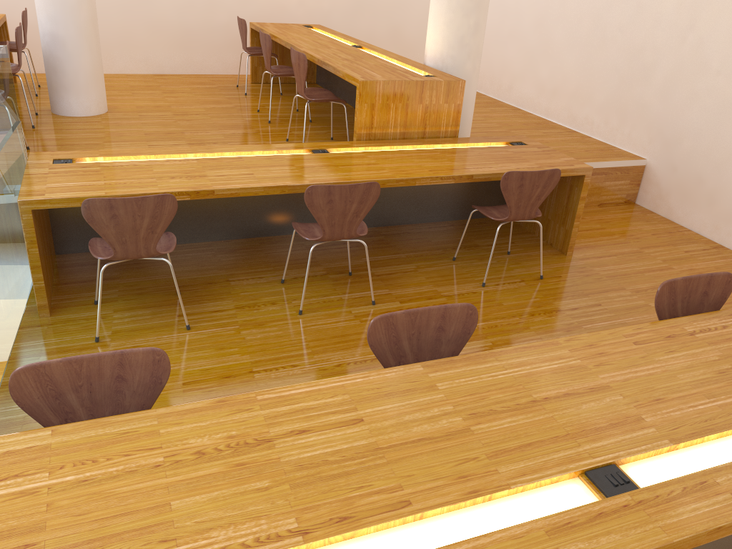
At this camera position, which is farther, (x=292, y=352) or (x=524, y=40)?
(x=524, y=40)

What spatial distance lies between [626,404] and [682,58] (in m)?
3.89

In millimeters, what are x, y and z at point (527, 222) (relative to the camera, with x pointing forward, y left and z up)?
(4551, -1157, 372)

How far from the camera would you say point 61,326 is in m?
3.02

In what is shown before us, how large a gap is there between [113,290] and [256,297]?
76 cm

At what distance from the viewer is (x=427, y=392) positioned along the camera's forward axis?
176 centimetres

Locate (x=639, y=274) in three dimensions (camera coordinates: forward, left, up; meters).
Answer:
(4.01, -1.73, 0.00)

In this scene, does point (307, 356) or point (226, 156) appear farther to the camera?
point (226, 156)

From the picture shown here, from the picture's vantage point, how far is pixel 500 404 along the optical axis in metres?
1.74

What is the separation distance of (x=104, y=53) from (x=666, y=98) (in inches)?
213

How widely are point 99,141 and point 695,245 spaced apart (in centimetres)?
430

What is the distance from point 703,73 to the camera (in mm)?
4559

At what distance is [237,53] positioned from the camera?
7102 mm

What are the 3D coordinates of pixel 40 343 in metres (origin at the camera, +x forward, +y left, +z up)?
(2.88, 1.48, -0.31)

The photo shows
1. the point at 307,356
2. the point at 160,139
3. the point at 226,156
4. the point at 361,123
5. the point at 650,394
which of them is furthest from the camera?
the point at 160,139

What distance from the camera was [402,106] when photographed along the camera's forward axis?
13.6 feet

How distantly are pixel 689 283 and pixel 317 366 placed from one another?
61.6 inches

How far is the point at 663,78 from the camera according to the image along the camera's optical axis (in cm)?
489

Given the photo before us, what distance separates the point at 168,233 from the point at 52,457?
1788 millimetres

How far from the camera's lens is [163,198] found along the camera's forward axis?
2744 mm

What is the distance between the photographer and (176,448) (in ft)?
4.91

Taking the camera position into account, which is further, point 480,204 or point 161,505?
point 480,204

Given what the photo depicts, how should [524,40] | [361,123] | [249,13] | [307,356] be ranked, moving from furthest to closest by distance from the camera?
[249,13] > [524,40] > [361,123] > [307,356]
